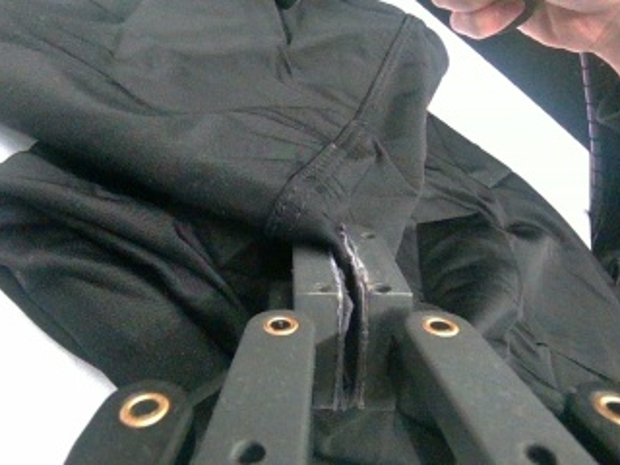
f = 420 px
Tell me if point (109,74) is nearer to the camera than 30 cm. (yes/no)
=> Yes.
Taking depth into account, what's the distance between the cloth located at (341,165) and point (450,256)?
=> Approximately 6 cm.
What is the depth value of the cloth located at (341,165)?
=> Approximately 16 cm.
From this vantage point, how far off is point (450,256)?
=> Approximately 18 cm.
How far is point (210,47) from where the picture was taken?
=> Approximately 17 cm.
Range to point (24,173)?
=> Approximately 9 cm.
